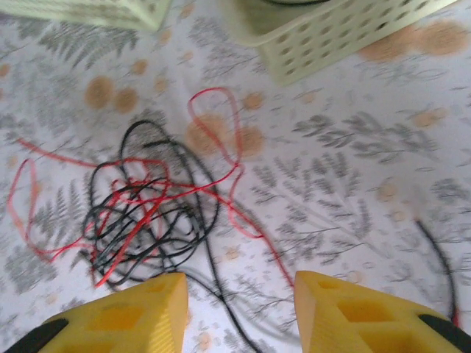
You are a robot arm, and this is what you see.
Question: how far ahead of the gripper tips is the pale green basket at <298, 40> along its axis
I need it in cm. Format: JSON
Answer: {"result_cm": 13.8}

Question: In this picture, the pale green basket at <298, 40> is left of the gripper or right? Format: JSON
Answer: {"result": "right"}

